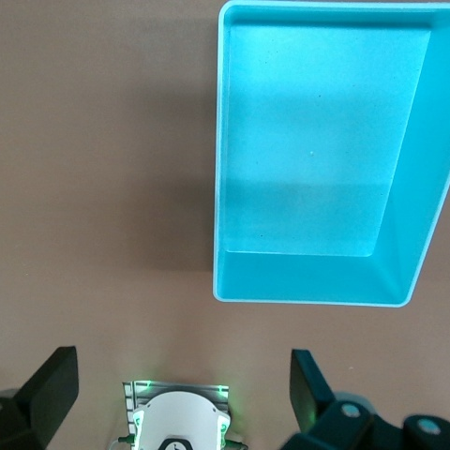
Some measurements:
<question>Does the end effector need a leftward or rightward shift to align with the blue box seen at (415, 187)?</question>
<answer>right</answer>
<question>Please estimate how far the blue box seen at (415, 187) lies ahead of the gripper tips along its pointing axis.</question>
<answer>0.267 meters</answer>
<question>by how far is the blue box seen at (415, 187) above or below the gripper axis in the wrist cam image</question>
<answer>up 0.075 meters</answer>
